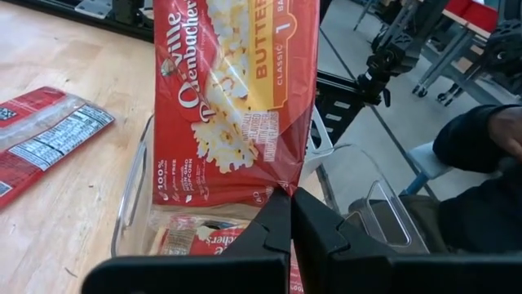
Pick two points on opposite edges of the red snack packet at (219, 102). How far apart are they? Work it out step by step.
Actual span ≈ 6.2 cm
Opposite edges: (155, 102), (313, 103)
Apparent span = sqrt((313 - 155)^2 + (103 - 102)^2) = 158 px
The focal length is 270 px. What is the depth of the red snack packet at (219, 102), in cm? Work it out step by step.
Depth = focal length * actual span / apparent span = 270 * 6.2 / 158 = 10.6 cm
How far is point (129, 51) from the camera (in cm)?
49.0
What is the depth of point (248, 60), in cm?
10.0
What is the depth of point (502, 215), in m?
0.508
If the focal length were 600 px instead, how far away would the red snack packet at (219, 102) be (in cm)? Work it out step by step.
Depth = focal length * actual span / apparent span = 600 * 6.2 / 158 = 23.5 cm
